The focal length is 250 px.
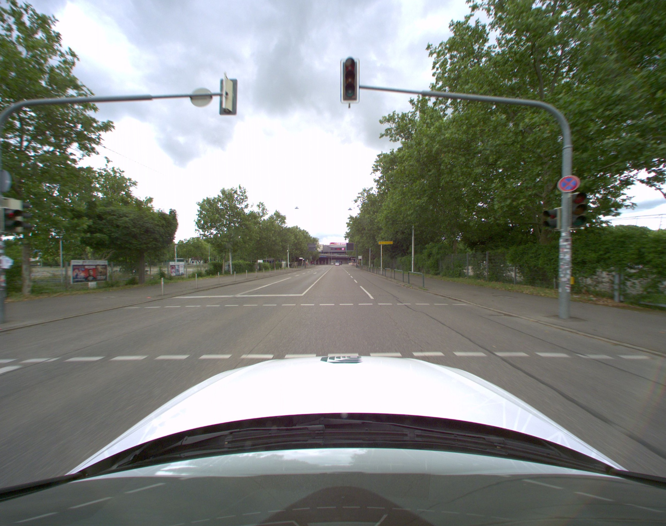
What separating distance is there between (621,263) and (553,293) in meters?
2.30

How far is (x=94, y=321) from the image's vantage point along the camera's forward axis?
6.99 metres

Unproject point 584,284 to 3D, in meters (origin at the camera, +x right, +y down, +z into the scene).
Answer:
(10.02, 0.90, 10.10)

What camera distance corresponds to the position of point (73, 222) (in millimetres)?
11163

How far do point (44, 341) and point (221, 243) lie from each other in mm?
23031

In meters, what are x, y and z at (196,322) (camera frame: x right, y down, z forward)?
(-3.70, 1.58, 6.52)

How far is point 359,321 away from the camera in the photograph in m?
6.45

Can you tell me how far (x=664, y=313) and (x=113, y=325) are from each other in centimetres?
1501

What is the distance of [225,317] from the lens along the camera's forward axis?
23.3 feet

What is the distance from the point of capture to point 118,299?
10810 millimetres

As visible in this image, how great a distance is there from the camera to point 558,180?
263 inches

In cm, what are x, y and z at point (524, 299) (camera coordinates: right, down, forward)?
(707, 143, 944)

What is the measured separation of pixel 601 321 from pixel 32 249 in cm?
5029

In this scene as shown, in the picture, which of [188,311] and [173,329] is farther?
[188,311]

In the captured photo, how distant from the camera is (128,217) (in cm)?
1453

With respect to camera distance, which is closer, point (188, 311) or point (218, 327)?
point (218, 327)

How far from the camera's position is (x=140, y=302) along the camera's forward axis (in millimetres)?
10192

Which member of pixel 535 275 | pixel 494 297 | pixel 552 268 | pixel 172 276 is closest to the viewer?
pixel 494 297

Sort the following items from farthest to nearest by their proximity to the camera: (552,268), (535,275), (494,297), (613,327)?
(535,275)
(552,268)
(494,297)
(613,327)

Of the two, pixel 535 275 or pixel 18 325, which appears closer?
pixel 18 325

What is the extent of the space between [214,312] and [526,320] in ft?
29.7

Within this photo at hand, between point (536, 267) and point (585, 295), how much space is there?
2.79 metres

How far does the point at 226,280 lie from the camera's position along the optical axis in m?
21.9
